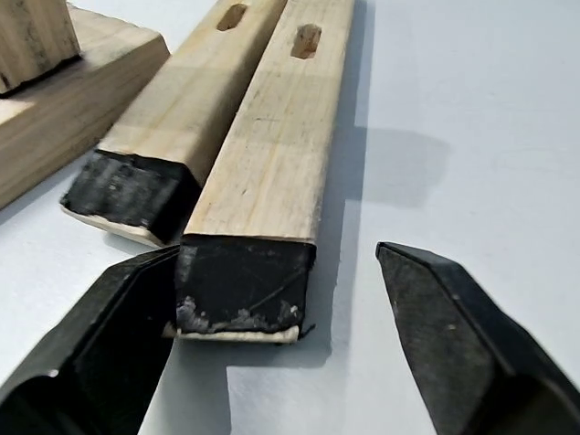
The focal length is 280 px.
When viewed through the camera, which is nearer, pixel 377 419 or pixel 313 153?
pixel 377 419

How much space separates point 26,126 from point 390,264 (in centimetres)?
14.5

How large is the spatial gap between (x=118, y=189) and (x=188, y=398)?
69mm

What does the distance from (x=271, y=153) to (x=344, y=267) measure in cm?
4.8

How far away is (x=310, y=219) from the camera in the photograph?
81 millimetres

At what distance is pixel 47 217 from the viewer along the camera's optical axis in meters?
0.108

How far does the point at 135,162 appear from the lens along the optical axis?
0.096m

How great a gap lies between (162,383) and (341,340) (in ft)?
0.180

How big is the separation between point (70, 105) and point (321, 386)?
0.474 feet

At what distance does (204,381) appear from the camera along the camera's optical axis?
7.9cm

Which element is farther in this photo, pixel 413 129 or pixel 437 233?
pixel 413 129

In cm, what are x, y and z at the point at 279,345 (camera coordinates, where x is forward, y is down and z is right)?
(8.3, 3.9, -0.3)

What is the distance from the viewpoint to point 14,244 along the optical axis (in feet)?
0.339

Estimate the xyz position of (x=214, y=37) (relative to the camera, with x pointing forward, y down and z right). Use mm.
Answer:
(143, -89, -38)

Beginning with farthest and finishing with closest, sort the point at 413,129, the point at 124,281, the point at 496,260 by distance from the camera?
the point at 413,129
the point at 496,260
the point at 124,281

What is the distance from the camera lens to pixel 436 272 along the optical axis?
0.067 m

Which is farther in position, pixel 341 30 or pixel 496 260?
pixel 341 30

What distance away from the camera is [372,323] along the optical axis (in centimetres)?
8.5

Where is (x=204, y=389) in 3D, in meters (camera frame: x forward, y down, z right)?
(0.078, 0.050, -0.025)

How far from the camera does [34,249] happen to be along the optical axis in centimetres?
10.2

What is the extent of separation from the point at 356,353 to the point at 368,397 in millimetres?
12

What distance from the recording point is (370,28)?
0.184m

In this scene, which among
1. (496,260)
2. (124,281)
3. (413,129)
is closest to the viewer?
(124,281)
